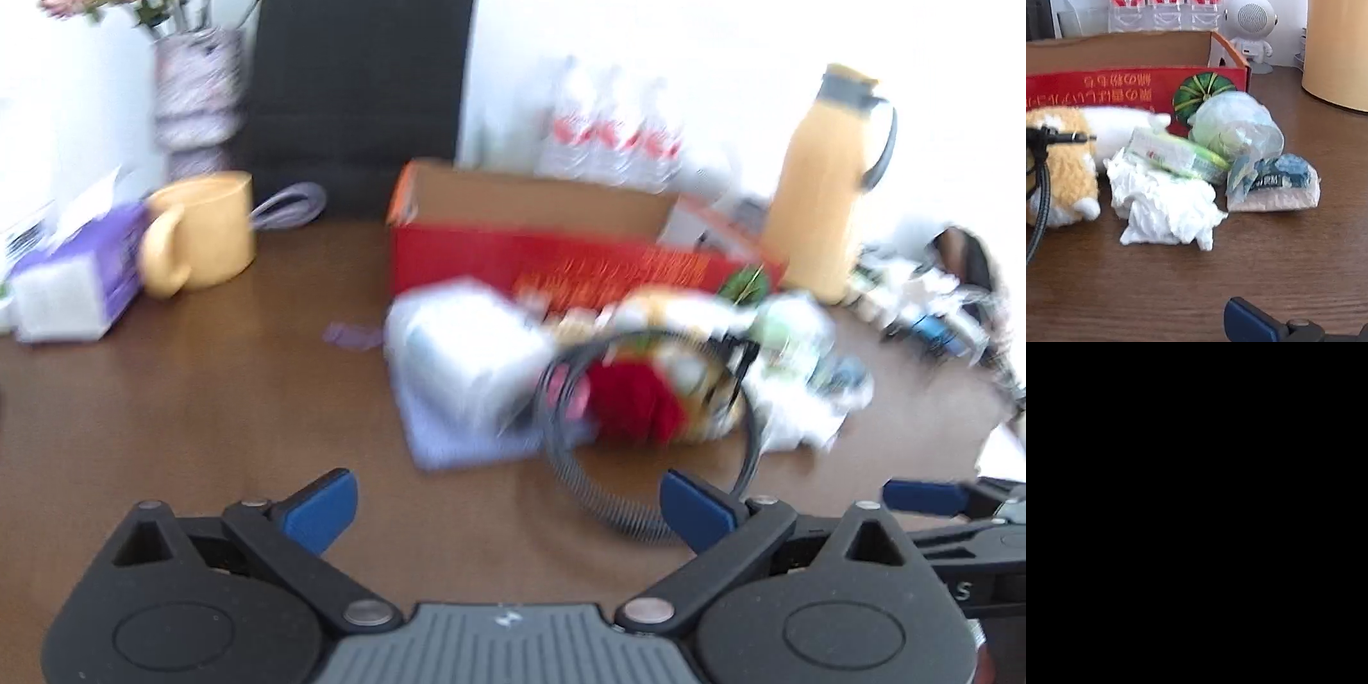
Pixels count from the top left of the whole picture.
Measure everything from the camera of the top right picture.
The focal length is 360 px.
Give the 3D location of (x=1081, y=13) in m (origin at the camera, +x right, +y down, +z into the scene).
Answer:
(-0.185, -0.281, 0.563)

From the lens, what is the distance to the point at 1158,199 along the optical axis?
0.214 m

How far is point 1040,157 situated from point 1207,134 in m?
0.130

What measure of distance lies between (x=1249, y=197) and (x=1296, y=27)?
1.635ft

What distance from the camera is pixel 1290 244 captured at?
0.222m

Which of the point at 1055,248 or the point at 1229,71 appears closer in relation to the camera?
the point at 1055,248

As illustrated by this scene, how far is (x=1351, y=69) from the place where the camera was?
433 mm

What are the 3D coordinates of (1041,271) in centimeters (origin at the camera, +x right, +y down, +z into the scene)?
(-8.9, 5.8, 18.8)

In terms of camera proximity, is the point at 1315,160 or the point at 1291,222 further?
the point at 1315,160

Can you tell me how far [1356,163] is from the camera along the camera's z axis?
327mm

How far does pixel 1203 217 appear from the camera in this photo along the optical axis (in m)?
0.209

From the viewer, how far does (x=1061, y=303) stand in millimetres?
170

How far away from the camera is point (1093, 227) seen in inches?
8.92

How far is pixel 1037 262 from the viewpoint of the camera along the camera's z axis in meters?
0.194

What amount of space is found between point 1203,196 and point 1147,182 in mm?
36

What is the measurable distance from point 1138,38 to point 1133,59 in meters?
0.034

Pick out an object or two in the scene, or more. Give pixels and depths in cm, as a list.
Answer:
- table (1330, 254): 21.7 cm
- crumpled tissue (1162, 205): 21.2 cm
- red box (1084, 95): 30.9 cm

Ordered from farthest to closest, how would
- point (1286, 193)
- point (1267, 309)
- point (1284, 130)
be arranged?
1. point (1284, 130)
2. point (1286, 193)
3. point (1267, 309)
